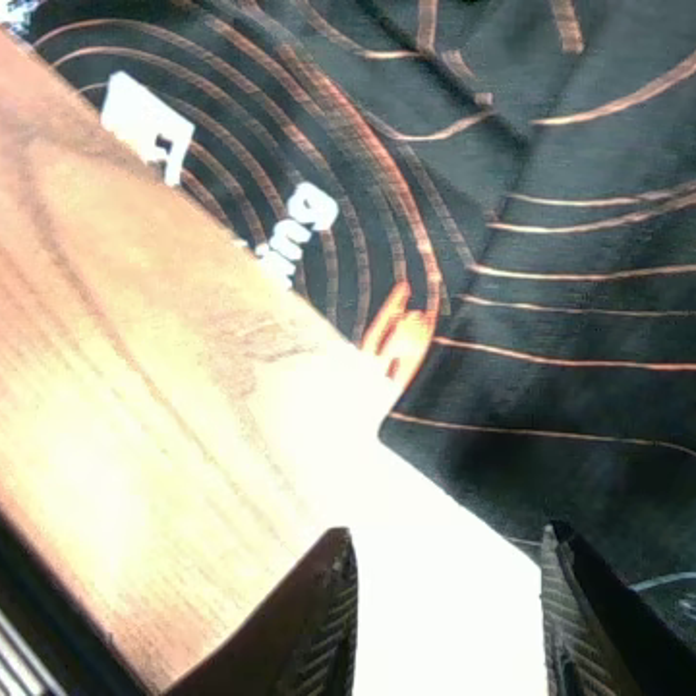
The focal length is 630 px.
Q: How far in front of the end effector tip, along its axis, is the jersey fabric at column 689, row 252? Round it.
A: about 0.01m
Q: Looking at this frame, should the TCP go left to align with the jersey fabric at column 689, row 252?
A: no
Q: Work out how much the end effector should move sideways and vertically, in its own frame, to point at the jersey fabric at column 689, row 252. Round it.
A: right: 0.03m and up: 0.05m
